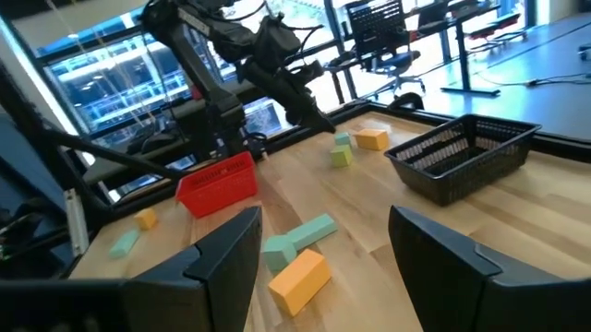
> Going by the picture from the wrist, should the gripper shift up or shift down to point at the orange block near (300, 278)?
down
> Relative to where the hand is now, is the mint bar near (297, 236) left or right?
left
> What's the vertical misalignment between the gripper heading and the mint bar near (297, 236), seen in the wrist cam?
down: 7 in
> How much farther forward along the gripper's axis is the orange block near (300, 278) than the fingertips?
6 in
